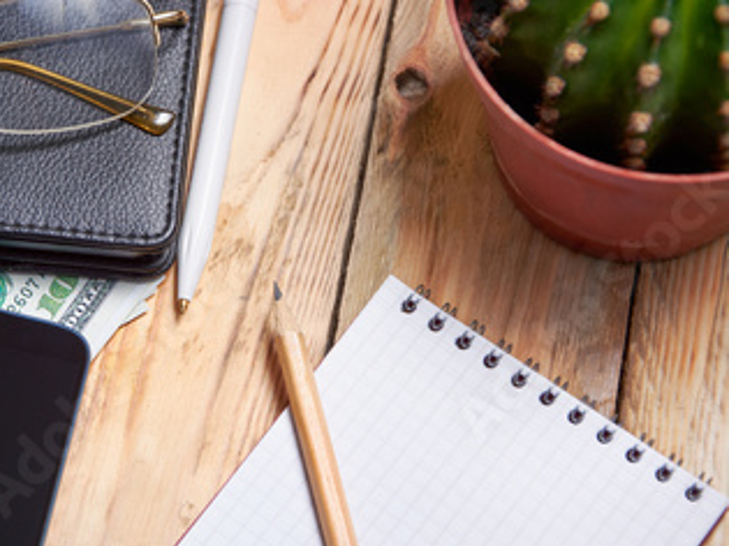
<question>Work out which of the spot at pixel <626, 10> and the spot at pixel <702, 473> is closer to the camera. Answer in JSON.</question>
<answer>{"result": "spot at pixel <626, 10>"}</answer>
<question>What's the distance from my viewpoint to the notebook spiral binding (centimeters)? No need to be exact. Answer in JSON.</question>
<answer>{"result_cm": 38}</answer>
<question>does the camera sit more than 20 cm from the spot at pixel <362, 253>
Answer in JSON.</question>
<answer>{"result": true}</answer>
